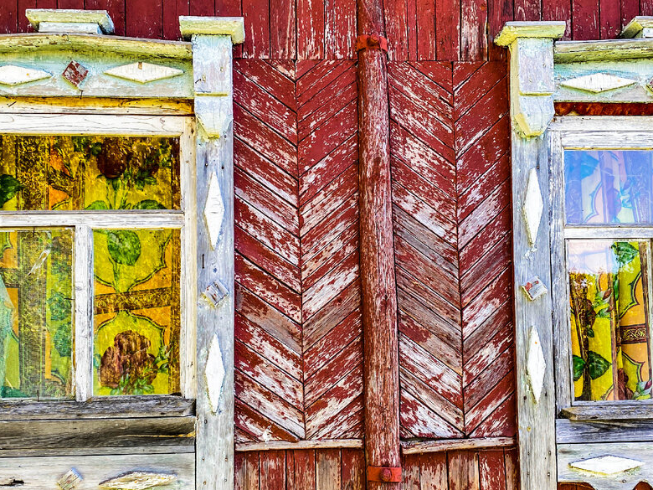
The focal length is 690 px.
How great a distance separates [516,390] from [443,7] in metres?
1.87

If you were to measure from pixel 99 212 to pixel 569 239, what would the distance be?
2.23m

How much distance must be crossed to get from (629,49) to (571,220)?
838 mm

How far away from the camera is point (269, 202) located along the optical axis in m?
3.24

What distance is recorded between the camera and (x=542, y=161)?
10.7ft

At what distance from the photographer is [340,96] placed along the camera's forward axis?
3.30m

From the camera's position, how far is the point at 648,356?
10.8 feet

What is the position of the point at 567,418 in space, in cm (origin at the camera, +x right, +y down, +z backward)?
(112, 81, -316)

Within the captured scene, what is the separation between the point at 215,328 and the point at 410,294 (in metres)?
0.92

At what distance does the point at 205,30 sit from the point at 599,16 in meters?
1.91

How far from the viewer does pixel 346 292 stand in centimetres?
321

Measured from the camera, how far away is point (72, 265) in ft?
10.5

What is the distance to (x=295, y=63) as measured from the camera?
3.31 meters

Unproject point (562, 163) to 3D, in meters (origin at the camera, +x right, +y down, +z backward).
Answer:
(1.13, -0.39, -3.29)

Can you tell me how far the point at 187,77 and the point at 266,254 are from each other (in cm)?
88

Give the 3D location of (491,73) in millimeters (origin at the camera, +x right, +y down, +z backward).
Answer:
(796, -828, -3332)

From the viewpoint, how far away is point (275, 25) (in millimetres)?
3320

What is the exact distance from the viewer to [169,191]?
3.31m
